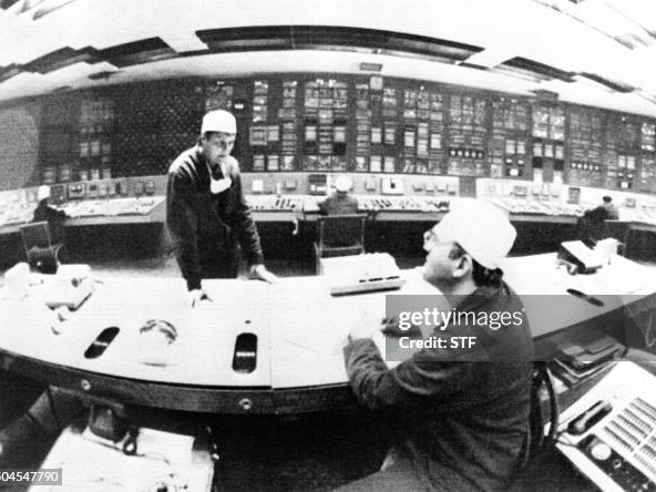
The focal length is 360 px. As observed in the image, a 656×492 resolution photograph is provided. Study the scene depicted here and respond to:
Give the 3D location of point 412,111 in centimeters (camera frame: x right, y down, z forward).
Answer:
(68, -108, 286)

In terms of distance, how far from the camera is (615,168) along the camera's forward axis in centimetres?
217

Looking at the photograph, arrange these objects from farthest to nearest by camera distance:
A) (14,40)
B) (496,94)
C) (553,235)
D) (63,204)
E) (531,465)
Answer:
(63,204), (553,235), (496,94), (14,40), (531,465)

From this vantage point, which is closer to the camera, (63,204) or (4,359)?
(4,359)

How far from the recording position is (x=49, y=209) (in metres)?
3.06

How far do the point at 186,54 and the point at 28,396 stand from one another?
2.04 metres

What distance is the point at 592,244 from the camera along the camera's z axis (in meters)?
2.08

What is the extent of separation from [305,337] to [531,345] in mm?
624

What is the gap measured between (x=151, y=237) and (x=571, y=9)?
3.96 m

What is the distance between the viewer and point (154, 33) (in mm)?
1852

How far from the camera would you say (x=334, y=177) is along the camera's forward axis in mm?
3462

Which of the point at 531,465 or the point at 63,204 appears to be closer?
the point at 531,465

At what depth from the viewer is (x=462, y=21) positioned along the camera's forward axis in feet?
5.79

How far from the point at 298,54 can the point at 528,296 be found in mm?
2256

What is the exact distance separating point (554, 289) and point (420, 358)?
3.69 feet

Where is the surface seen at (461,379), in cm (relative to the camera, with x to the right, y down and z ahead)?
(30, 30, 80)

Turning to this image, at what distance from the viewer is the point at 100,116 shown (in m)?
3.23

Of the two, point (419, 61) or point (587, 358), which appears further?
point (419, 61)

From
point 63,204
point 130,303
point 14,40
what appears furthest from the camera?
point 63,204

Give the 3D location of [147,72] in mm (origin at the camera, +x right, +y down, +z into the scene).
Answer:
(-1493, -1438, 2931)

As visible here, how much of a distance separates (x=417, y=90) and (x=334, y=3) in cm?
131

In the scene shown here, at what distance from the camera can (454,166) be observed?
2.58 meters

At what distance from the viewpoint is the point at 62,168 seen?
351 centimetres
